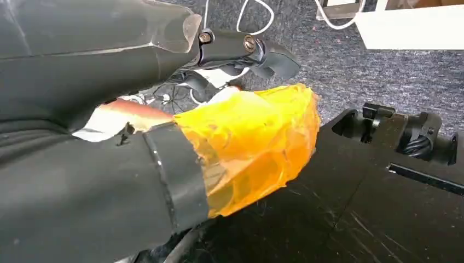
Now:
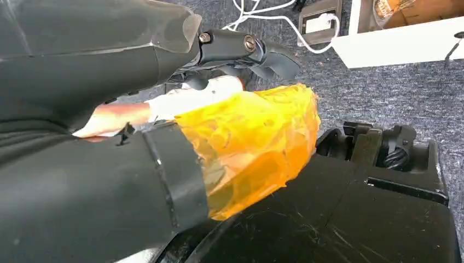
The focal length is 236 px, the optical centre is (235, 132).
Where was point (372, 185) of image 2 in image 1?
[394, 172]
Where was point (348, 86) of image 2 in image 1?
[364, 68]
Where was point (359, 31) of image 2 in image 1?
[387, 8]
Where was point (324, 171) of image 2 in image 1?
[342, 152]
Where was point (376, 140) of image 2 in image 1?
[401, 125]
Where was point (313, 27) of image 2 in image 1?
[336, 0]
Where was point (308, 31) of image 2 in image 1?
[330, 4]
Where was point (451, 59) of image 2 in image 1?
out of view
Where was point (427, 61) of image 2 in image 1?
[453, 49]
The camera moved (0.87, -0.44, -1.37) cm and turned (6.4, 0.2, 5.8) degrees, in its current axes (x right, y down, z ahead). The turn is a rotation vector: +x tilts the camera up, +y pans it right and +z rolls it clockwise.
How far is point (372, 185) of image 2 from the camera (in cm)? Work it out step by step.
Match in image 1: (394, 172)
Lens distortion: small
Without the rotation = (394, 172) rotated by (-6.4, -0.2, -5.8) degrees = (401, 183)
Disparity in x = 401 - 372 = 29 px
Pixels from centre = 401 - 235 = 166 px
Depth = (focal length · move right - pixels from centre · move ahead) / disparity = (236 · 0.87 - 166 · (-1.37)) / 29 = (205.32 - (-227.42)) / 29 = 432.74 / 29 = 14.9 cm
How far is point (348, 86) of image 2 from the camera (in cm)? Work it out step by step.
Match in image 1: (364, 68)
Lens distortion: small
Without the rotation = (364, 68) rotated by (-6.4, -0.2, -5.8) degrees = (354, 83)
Disparity in x = 354 - 348 = 6 px, too small to triangulate
Depth by eye ≈ 64.6 cm
